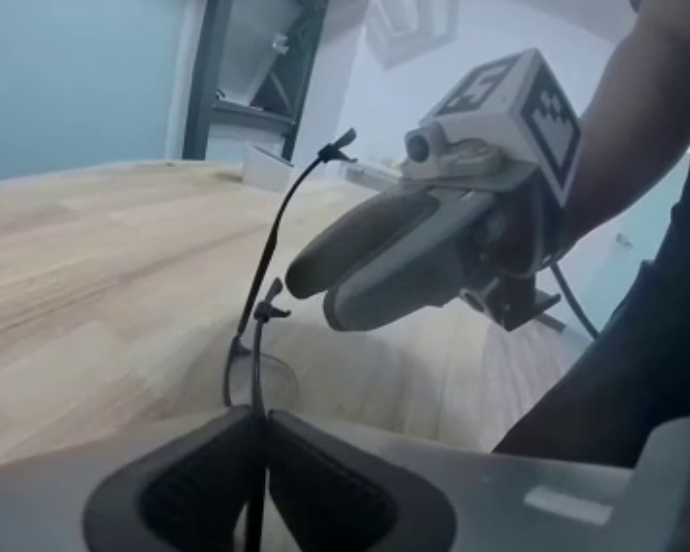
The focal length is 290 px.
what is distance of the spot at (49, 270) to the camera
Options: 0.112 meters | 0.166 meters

0.166 meters

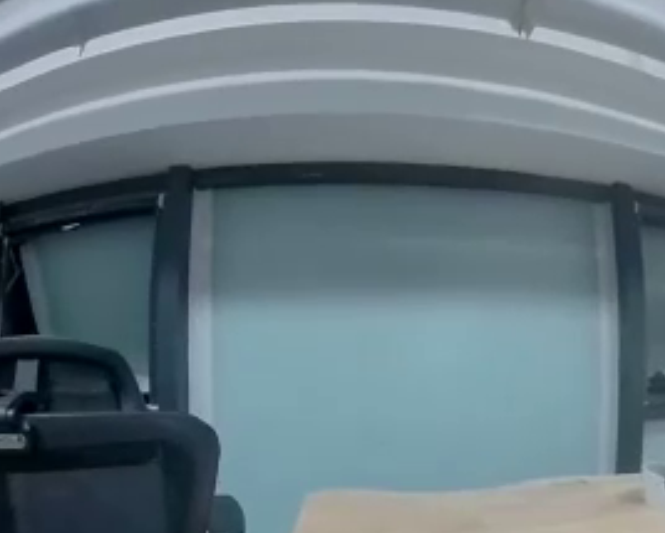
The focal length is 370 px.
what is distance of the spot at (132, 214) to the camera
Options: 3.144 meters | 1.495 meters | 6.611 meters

1.495 meters

